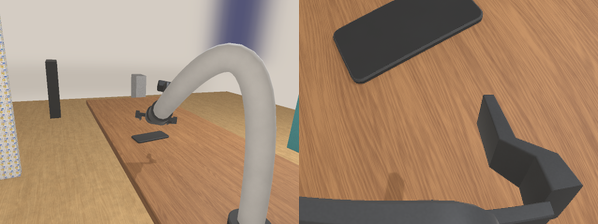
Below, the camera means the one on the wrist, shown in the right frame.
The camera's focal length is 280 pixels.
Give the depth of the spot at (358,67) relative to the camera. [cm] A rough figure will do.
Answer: 25 cm.
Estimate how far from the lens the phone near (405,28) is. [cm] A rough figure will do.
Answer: 27 cm.
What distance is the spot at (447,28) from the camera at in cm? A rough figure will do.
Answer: 27 cm.
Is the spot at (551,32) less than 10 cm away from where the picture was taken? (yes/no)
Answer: No.
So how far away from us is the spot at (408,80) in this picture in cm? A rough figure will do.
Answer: 26 cm.
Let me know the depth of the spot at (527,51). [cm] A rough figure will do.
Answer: 27 cm.
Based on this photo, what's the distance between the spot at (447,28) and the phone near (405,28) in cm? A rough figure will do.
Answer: 4 cm.
